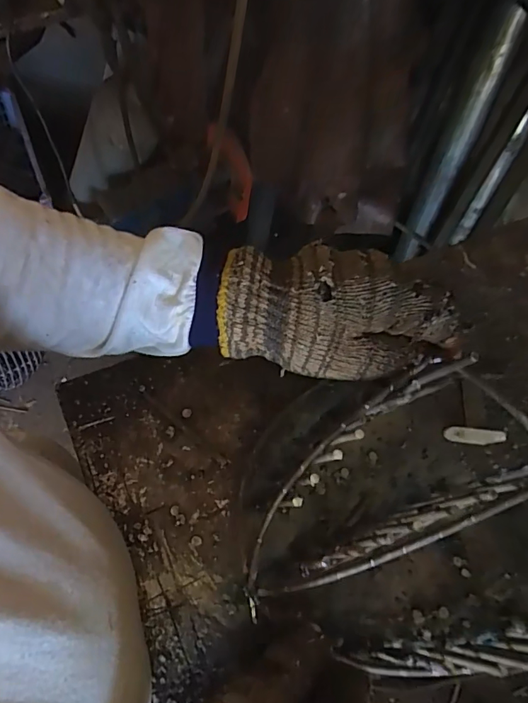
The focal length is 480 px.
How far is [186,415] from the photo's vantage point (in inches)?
15.16

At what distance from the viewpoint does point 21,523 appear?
0.209 metres

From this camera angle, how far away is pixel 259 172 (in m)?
1.095

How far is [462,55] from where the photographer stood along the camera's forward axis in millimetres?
1129

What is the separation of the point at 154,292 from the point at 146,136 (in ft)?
2.517

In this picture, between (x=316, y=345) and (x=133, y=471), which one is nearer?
(x=316, y=345)

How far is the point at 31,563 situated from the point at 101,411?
0.178 m

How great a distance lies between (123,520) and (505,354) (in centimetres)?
35.9

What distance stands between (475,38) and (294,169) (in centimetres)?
43.5

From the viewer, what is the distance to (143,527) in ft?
1.135

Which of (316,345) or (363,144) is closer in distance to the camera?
(316,345)

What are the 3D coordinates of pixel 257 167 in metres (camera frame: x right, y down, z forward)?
(-0.025, -0.403, 1.092)

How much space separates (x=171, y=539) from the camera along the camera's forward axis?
1.139 feet

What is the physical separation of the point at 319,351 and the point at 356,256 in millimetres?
67

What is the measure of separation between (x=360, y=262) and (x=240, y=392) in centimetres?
14.7

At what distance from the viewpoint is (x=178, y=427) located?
38.0 centimetres

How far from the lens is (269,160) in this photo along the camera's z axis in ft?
3.484

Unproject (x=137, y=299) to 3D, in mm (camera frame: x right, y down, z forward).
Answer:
(-85, -33, 305)

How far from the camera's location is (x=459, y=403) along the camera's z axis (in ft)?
1.417

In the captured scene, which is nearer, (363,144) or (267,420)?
(267,420)

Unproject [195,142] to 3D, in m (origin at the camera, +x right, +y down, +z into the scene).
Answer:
(-0.172, -0.486, 1.138)

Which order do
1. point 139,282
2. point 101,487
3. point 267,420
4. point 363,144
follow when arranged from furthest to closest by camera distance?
point 363,144 → point 267,420 → point 101,487 → point 139,282

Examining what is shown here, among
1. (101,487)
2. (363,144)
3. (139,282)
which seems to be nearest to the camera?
(139,282)
